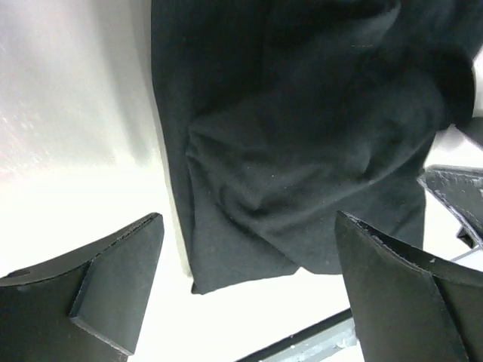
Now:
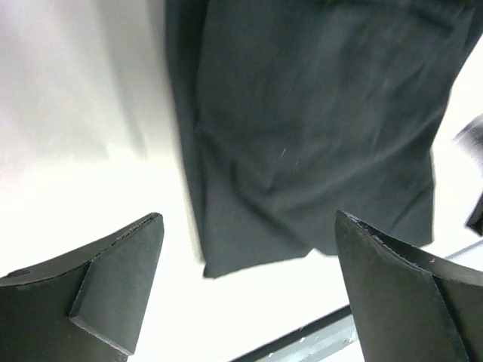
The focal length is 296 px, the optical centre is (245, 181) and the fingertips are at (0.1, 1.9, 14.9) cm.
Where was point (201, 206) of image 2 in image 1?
[190, 224]
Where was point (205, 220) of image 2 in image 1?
[193, 238]
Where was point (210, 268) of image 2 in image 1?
[198, 284]
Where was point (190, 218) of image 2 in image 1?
[178, 235]
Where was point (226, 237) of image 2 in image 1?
[215, 254]
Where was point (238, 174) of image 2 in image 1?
[226, 197]
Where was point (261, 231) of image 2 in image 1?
[250, 249]
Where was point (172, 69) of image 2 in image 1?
[157, 90]
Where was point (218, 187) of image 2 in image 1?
[206, 207]
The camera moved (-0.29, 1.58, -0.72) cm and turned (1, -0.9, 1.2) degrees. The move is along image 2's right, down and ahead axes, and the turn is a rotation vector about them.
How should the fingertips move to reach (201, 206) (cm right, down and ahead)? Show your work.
In image 1: (190, 224)
Lens distortion: small
Corrected for the turn = (190, 224) rotated by (-1, 0.9, -1.2) degrees = (196, 230)
Shift in y = 230 - 206 = 24 px
Pixels from centre = 230 - 181 = 49 px
Depth = (focal length * move down - pixels from centre * move ahead) / shift = (296 * 1.58 - 49 * (-0.72)) / 24 = (467.68 - (-35.28)) / 24 = 502.96 / 24 = 21.0 cm
Right of the camera = (x - centre x) * depth / focal length = (201 - 245) * 21.0 / 296 = -3.1 cm
Down from the camera = (y - centre y) * depth / focal length = (206 - 181) * 21.0 / 296 = 1.8 cm
From the fingertips = (right, down, depth) - fingertips = (-3.1, 1.8, 21.0) - (0.1, 1.9, 14.9) = (-3.2, -0.1, 6.1) cm
If I closed now, would that point be between the fingertips? no
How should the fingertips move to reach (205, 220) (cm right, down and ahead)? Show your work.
In image 1: (193, 238)
Lens distortion: small
Corrected for the turn = (193, 238) rotated by (-1, 0.9, -1.2) degrees = (199, 244)
Shift in y = 244 - 220 = 24 px
Pixels from centre = 244 - 181 = 63 px
Depth = (focal length * move down - pixels from centre * move ahead) / shift = (296 * 1.58 - 63 * (-0.72)) / 24 = (467.68 - (-45.36)) / 24 = 513.04 / 24 = 21.4 cm
Right of the camera = (x - centre x) * depth / focal length = (205 - 245) * 21.4 / 296 = -2.9 cm
Down from the camera = (y - centre y) * depth / focal length = (220 - 181) * 21.4 / 296 = 2.8 cm
From the fingertips = (right, down, depth) - fingertips = (-2.9, 2.8, 21.4) - (0.1, 1.9, 14.9) = (-3.0, 0.9, 6.5) cm
If I closed now, would that point be between the fingertips? no
